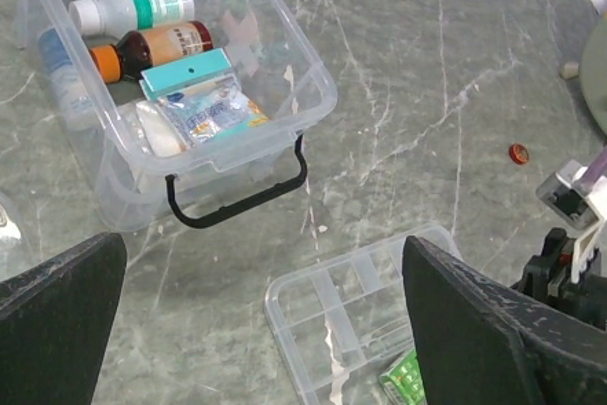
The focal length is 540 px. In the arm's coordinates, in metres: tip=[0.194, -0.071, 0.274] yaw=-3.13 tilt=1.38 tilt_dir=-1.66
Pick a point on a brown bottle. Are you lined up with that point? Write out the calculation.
Brown bottle: pixel (149, 47)
Going straight down, the gripper lands at: (120, 377)
Offset right in the image ≈ -0.021 m, after correcting for the viewing angle (in raw pixels, the point is right of the landing spot)
Offset up in the image ≈ 0.244 m
Image right, in the arm's axes = (cos(yaw), sin(yaw)) = (cos(-3.13), sin(-3.13)) = (-1.000, -0.012)
Image up, in the arm's axes = (-sin(yaw), cos(yaw)) = (0.012, -1.000)
Move = offset right * image right + offset up * image up = -0.021 * (-1.000, -0.012) + 0.244 * (0.012, -1.000) = (0.024, -0.244) m
Target = tip + move = (0.194, -0.071) + (0.024, -0.244) = (0.218, -0.315) m
Length of the move = sqrt(0.024^2 + (-0.244)^2) = 0.245 m
Lined up (within 0.02 m)? 0.245 >= 0.02, so no
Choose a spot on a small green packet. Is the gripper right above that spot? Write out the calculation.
Small green packet: pixel (402, 380)
Going straight down, the gripper lands at: (120, 377)
Offset right in the image ≈ 0.214 m
Offset up in the image ≈ 0.009 m
Image right, in the arm's axes = (cos(yaw), sin(yaw)) = (cos(-3.13), sin(-3.13)) = (-1.000, -0.012)
Image up, in the arm's axes = (-sin(yaw), cos(yaw)) = (0.012, -1.000)
Move = offset right * image right + offset up * image up = 0.214 * (-1.000, -0.012) + 0.009 * (0.012, -1.000) = (-0.214, -0.012) m
Target = tip + move = (0.194, -0.071) + (-0.214, -0.012) = (-0.020, -0.083) m
Length of the move = sqrt((-0.214)^2 + (-0.012)^2) = 0.214 m
Lined up (within 0.02 m)? 0.214 >= 0.02, so no
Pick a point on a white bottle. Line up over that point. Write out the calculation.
White bottle: pixel (127, 8)
Going straight down, the gripper lands at: (120, 377)
Offset right in the image ≈ -0.043 m
Offset up in the image ≈ 0.281 m
Image right, in the arm's axes = (cos(yaw), sin(yaw)) = (cos(-3.13), sin(-3.13)) = (-1.000, -0.012)
Image up, in the arm's axes = (-sin(yaw), cos(yaw)) = (0.012, -1.000)
Move = offset right * image right + offset up * image up = -0.043 * (-1.000, -0.012) + 0.281 * (0.012, -1.000) = (0.046, -0.280) m
Target = tip + move = (0.194, -0.071) + (0.046, -0.280) = (0.240, -0.351) m
Length of the move = sqrt(0.046^2 + (-0.280)^2) = 0.284 m
Already lined up (within 0.02 m)? 0.284 >= 0.02, so no
